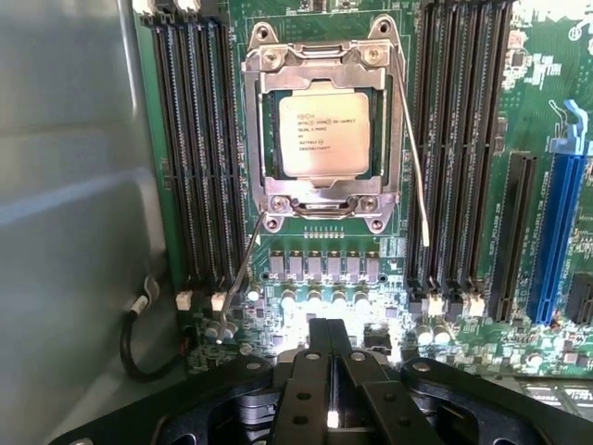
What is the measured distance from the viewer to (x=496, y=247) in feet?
0.63

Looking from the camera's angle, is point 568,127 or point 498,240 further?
point 498,240

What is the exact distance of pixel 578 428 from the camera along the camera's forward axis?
0.239ft

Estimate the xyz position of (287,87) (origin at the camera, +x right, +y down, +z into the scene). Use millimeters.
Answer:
(-4, -65, 170)

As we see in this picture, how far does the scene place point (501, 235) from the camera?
0.614ft

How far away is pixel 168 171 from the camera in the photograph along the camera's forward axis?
195mm

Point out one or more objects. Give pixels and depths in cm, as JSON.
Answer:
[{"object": "green motherboard", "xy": [533, 111], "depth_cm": 16.9}, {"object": "cpu cover", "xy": [256, 130], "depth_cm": 18.3}]

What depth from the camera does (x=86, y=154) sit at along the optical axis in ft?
0.48

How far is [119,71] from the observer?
0.17m

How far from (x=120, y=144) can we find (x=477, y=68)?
0.548 feet

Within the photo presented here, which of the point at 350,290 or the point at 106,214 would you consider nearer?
the point at 106,214

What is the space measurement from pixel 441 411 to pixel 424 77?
139 mm

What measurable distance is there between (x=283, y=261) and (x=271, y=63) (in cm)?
10.0

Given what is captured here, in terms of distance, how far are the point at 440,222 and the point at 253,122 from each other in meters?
0.11

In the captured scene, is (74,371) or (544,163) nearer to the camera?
(74,371)

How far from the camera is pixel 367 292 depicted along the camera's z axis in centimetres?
20.6

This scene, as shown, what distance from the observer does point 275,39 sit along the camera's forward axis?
170mm

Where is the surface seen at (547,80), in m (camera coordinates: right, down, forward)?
(0.114, -0.067, 0.164)
